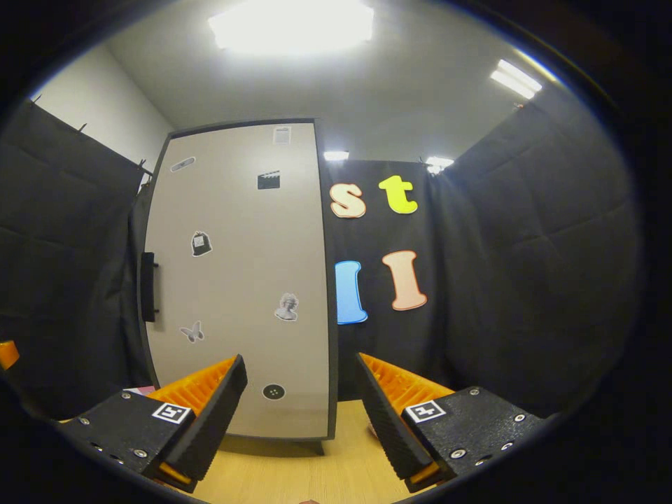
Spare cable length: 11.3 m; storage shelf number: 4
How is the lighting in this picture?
The scene is lit by bright ceiling lights, and the largest one at the top is overexposed.
What is the Euclidean distance between the handle at (149, 287) and the closed door at (243, 280)? In mm, please.
180 mm
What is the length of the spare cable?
The spare cable is 11.3 m long.
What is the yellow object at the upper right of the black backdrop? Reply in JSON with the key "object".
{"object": "letter t"}
Please tell me the depth of the closed door at (243, 280) as seen from the camera. In mm, please.
355 mm
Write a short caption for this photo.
Gripper facing a stickered white door
